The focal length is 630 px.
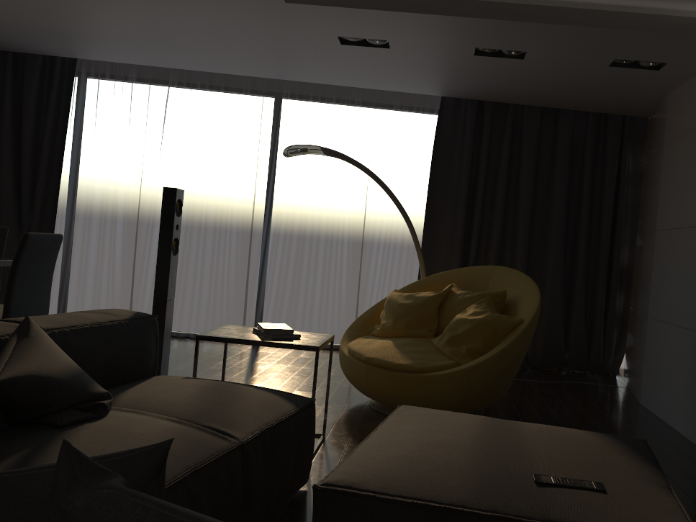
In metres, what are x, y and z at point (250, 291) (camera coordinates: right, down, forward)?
(-0.96, 0.30, 6.40)

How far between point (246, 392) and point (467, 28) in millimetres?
2676

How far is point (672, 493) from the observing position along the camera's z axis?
6.20ft

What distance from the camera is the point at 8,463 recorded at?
5.53ft

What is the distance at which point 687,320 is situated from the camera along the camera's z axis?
4093 mm

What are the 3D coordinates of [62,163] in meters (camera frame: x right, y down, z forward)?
(-2.65, -0.92, 6.24)

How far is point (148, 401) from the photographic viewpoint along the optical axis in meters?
2.36

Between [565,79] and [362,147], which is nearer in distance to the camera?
[565,79]

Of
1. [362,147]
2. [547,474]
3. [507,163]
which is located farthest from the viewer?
[362,147]

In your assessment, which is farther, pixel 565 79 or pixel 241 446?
pixel 565 79

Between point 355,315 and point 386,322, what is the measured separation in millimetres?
1827

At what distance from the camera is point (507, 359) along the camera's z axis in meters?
3.63

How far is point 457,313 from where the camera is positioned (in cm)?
428

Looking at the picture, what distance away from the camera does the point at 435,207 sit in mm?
5944

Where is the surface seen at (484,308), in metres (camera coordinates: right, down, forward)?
(0.88, 0.31, 4.04)

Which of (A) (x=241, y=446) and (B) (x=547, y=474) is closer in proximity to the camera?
(B) (x=547, y=474)

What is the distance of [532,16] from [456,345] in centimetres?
206

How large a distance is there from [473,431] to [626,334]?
4.35 metres

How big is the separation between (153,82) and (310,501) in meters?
4.94

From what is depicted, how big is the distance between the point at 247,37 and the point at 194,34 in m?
0.41

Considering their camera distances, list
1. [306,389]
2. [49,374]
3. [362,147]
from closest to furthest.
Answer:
[49,374], [306,389], [362,147]

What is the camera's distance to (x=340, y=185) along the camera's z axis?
6.35 metres

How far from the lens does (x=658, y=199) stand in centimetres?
484
